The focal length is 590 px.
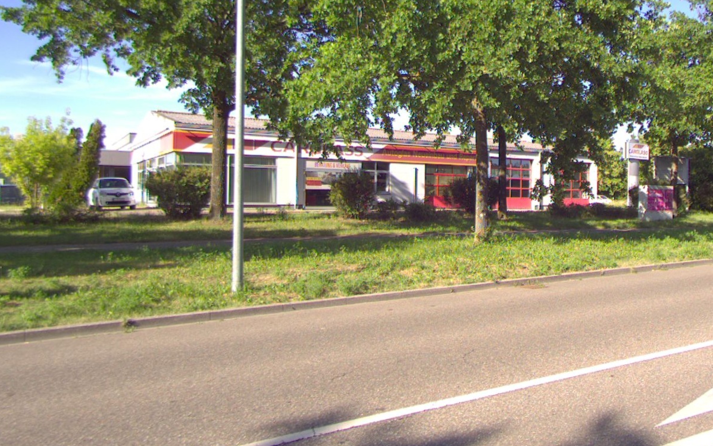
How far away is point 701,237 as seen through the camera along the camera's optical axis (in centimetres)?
1574

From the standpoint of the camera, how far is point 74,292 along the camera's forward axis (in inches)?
334

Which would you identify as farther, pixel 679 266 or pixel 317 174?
pixel 317 174

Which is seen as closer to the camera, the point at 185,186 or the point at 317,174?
the point at 185,186

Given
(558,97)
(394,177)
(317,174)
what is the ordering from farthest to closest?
(394,177)
(317,174)
(558,97)

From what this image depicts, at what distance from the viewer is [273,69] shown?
1533 cm

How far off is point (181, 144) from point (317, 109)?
1817cm

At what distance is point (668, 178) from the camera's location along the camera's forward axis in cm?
2988

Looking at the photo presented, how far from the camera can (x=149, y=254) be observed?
1243 centimetres

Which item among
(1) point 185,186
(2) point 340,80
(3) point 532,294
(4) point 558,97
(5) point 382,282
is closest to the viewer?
(3) point 532,294

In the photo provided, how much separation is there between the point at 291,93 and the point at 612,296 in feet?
28.4

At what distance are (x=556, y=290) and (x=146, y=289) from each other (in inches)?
245

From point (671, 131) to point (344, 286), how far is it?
27.2 m

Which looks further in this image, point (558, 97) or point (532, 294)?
point (558, 97)

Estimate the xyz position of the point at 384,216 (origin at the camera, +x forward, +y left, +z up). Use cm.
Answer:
(2322, -116, 26)

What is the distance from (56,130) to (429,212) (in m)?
17.1

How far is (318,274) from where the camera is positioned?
9.81 m

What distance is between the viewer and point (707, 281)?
10.0 metres

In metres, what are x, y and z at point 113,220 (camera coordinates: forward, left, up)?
(19.07, 7.36, 0.10)

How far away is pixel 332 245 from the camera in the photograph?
1328cm

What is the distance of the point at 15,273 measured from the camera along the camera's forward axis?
9.51m

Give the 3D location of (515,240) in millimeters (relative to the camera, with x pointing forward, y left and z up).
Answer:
(13896, -3869, -414)

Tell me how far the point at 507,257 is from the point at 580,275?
1.48 meters
